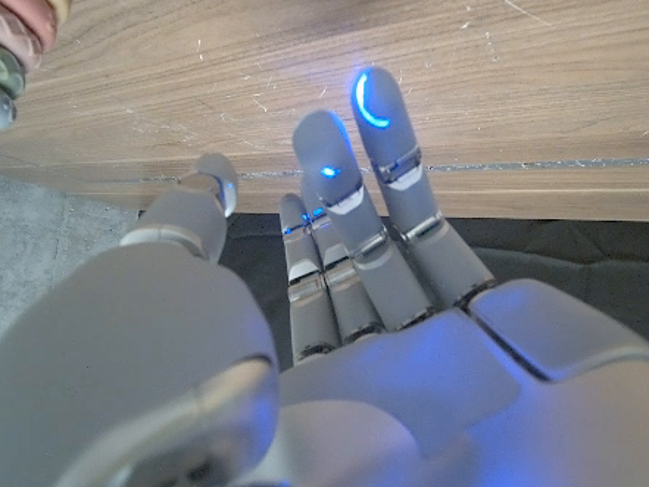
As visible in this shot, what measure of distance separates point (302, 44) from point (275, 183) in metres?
0.338

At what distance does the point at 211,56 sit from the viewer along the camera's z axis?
26.4 centimetres

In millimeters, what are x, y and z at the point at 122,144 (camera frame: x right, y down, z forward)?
(-274, -124, 490)

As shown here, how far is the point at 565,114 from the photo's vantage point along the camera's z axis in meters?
0.258

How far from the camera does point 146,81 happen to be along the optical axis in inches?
12.46

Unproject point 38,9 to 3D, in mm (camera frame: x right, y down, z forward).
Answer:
(-153, -116, 201)

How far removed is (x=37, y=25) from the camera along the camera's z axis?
203 millimetres

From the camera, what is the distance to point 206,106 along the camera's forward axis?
0.343m

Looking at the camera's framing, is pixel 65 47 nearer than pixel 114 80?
Yes

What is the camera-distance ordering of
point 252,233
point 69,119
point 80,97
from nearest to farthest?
point 80,97
point 69,119
point 252,233

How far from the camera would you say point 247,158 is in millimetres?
471

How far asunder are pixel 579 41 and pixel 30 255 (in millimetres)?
1108

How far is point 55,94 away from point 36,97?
3.2 centimetres

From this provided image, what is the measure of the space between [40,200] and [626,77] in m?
1.123

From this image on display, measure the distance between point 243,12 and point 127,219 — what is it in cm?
101.8

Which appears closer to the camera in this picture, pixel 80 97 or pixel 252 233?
pixel 80 97

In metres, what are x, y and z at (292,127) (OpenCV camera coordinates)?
(-0.032, -0.113, 0.361)

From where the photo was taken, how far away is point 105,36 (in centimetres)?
26.3

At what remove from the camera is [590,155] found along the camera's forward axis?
0.316 m

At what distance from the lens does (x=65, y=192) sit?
0.892m

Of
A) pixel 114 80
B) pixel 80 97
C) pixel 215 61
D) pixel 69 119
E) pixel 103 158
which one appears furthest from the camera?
pixel 103 158

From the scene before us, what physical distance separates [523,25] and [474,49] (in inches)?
1.16

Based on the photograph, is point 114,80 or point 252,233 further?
point 252,233
